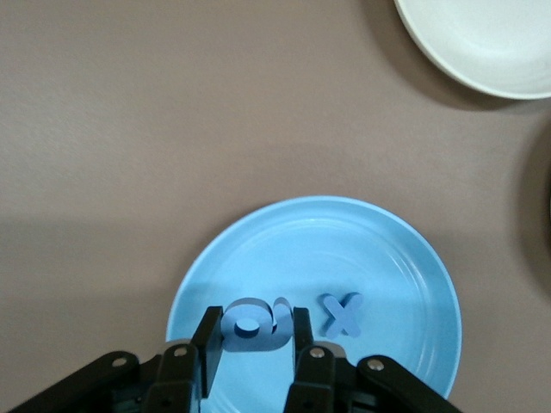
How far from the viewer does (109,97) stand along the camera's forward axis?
221mm

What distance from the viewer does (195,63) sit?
0.225 meters

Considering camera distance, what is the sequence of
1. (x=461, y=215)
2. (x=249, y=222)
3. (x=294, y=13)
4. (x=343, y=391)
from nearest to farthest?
(x=343, y=391)
(x=249, y=222)
(x=294, y=13)
(x=461, y=215)

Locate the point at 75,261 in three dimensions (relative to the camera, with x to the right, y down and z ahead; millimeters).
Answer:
(-137, 34, 224)

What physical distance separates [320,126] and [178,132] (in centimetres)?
9.9

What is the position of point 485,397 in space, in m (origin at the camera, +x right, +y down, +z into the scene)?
(0.164, 0.148, 0.262)

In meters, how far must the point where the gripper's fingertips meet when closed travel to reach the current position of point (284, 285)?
0.073

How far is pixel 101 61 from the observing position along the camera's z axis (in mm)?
219

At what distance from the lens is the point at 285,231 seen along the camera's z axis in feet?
0.755

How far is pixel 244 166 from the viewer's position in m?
0.233

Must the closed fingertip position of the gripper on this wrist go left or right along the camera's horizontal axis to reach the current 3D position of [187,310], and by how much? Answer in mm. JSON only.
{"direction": "left", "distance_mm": 48}

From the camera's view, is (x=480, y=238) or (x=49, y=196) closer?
(x=49, y=196)

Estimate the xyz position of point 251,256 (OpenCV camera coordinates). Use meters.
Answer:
(-0.018, 0.032, 0.230)

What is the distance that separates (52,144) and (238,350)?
18.2 cm

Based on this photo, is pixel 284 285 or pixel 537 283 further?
pixel 537 283

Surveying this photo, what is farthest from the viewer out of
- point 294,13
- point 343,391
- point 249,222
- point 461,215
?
point 461,215

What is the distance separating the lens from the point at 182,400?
86mm

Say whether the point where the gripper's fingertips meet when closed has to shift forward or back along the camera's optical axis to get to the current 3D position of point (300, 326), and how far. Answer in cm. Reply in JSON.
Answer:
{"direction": "back", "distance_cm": 2.4}

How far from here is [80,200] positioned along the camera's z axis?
22.2cm

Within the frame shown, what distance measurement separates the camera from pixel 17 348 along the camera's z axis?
0.223 meters

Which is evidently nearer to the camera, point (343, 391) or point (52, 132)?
point (343, 391)

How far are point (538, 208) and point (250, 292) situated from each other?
232 mm

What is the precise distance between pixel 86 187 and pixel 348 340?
21.2 centimetres

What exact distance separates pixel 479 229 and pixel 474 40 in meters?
0.140

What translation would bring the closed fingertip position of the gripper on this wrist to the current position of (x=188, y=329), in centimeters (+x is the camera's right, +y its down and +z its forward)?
(-4.9, 1.6, 5.3)

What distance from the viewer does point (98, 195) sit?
0.732 feet

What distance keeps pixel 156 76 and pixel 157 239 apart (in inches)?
4.36
